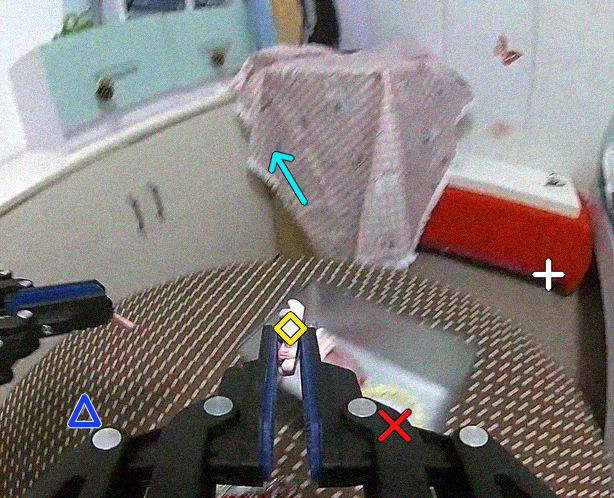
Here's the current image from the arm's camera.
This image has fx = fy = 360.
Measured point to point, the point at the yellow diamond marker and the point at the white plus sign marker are 146 centimetres apart.
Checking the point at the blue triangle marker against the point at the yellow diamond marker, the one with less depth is the point at the yellow diamond marker.
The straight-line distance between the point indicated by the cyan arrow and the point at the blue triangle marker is 100 centimetres.
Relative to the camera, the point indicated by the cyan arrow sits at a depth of 114 centimetres.
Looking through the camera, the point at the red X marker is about 7 centimetres away.
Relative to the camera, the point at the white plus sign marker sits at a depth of 121 centimetres.
